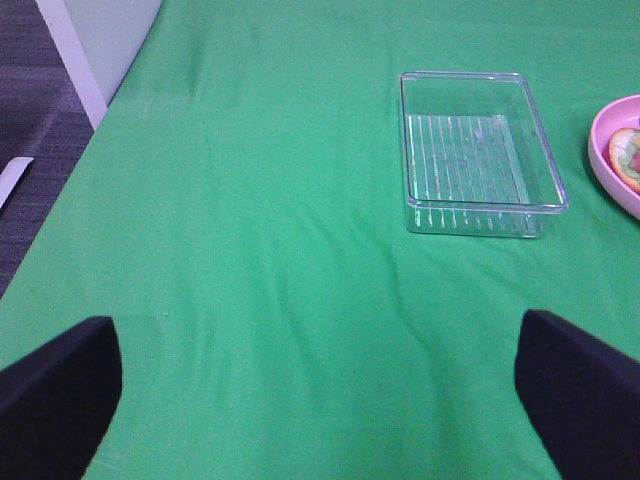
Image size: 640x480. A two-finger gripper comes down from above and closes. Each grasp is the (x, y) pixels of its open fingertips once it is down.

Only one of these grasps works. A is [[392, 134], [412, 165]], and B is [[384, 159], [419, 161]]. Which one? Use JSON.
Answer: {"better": "B", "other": "too_narrow"}

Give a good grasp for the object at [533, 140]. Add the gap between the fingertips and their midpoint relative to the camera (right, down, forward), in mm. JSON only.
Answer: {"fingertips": [[501, 151], [559, 157]], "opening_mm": 55, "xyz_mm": [209, -63, 489]}

